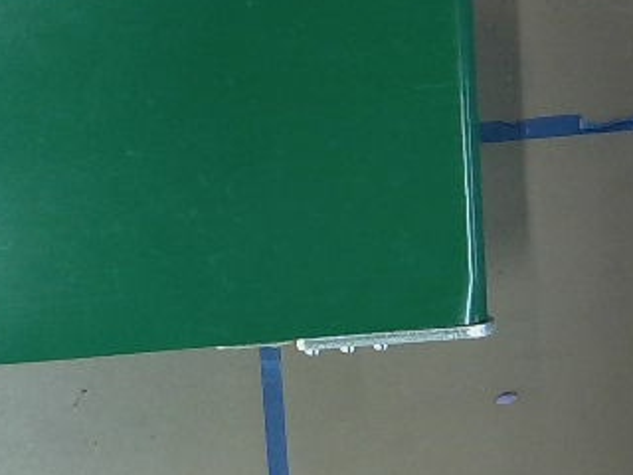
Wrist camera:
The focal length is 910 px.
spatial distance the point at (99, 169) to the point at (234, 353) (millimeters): 132
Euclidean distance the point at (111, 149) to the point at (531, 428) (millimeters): 252
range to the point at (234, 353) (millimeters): 446
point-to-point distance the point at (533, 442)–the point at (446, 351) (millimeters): 65
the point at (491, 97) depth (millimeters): 436
